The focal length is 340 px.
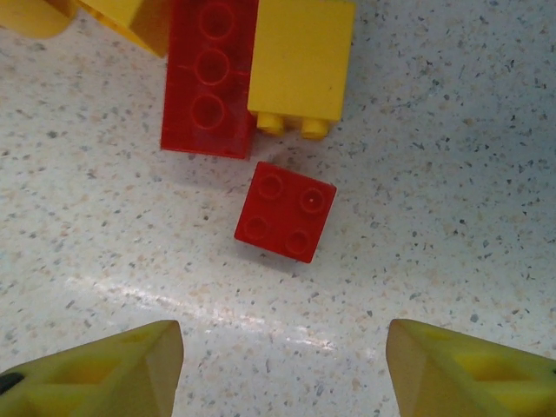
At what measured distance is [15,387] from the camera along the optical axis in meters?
0.059

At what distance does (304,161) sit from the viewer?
0.146 meters

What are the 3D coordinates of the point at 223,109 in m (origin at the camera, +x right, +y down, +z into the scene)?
(-0.020, -0.037, 0.123)

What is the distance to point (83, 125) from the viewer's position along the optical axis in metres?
0.147

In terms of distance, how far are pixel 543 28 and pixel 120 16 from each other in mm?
162

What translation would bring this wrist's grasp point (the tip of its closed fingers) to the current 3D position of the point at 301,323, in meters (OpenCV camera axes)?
(0.008, 0.016, 0.060)

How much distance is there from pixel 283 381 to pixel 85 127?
0.474ft

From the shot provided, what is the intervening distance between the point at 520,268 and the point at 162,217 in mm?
159

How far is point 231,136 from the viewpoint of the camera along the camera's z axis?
12.4cm

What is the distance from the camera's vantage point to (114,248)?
15.2 centimetres

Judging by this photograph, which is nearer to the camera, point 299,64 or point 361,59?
point 299,64

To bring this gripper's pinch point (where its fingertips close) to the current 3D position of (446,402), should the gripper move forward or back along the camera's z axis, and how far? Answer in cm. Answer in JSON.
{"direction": "back", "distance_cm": 3.0}

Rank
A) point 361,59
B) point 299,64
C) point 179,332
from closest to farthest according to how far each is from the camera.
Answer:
point 179,332, point 299,64, point 361,59

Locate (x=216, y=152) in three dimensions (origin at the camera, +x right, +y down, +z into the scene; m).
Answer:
(-0.023, -0.022, 0.124)

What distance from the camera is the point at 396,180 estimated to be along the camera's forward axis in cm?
14.5

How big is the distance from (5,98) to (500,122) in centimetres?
21.3

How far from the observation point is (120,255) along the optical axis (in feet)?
0.500

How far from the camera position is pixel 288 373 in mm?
155

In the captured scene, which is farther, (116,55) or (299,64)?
(116,55)

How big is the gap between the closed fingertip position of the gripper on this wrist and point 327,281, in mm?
61

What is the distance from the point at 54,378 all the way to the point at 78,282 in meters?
0.103

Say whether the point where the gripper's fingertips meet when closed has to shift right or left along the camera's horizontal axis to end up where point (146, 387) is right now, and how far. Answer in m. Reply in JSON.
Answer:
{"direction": "left", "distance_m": 0.029}

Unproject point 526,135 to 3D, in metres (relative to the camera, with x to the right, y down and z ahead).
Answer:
(0.104, -0.032, 0.142)

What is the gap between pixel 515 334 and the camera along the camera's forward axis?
150 millimetres

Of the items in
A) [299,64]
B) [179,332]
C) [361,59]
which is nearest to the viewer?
[179,332]

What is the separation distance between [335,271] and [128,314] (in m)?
0.097
